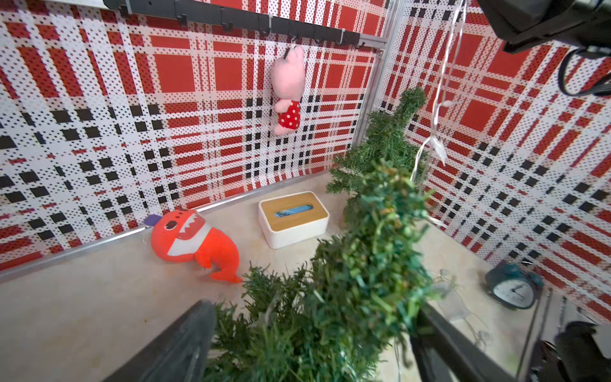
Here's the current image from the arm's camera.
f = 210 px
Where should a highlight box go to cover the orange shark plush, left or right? Left.
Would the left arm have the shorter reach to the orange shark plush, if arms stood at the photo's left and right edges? Yes.
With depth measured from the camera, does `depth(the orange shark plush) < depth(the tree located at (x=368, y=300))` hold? No.
